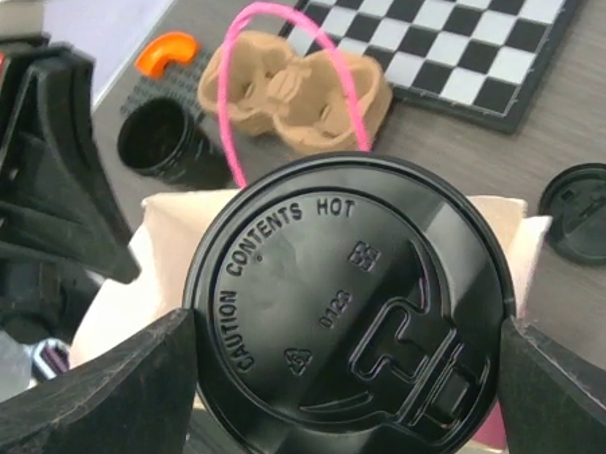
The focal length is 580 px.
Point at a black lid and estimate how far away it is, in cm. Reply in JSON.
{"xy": [348, 295], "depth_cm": 14.4}
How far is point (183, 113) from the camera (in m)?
0.602
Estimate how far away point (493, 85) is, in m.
0.570
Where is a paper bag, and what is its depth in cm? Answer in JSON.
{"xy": [129, 305], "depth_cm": 33.2}
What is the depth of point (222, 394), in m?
0.143
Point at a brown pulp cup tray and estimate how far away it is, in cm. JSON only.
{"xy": [284, 89], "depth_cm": 58.5}
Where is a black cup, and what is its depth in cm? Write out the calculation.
Pixel: (166, 150)
Edge pixels: (146, 175), (201, 132)
Apparent size = √((201 − 146)² + (175 − 132)²) = 70 px
Actual size ≈ 7.2 cm
Distance = focal length × actual size ÷ apparent size = 580 × 7.2 ÷ 70 = 59.7 cm
